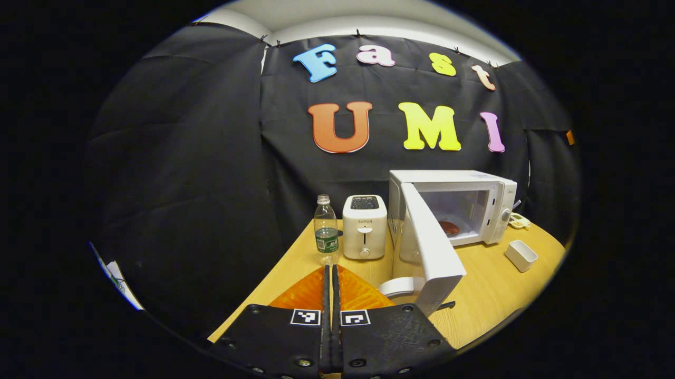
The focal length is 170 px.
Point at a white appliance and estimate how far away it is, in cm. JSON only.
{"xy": [364, 211], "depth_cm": 42.7}
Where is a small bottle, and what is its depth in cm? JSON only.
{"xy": [324, 215], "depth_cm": 38.3}
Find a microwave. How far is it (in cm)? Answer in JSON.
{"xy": [451, 204], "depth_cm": 52.9}
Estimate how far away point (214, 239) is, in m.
0.52
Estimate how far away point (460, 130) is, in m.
0.67
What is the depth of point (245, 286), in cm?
61.7
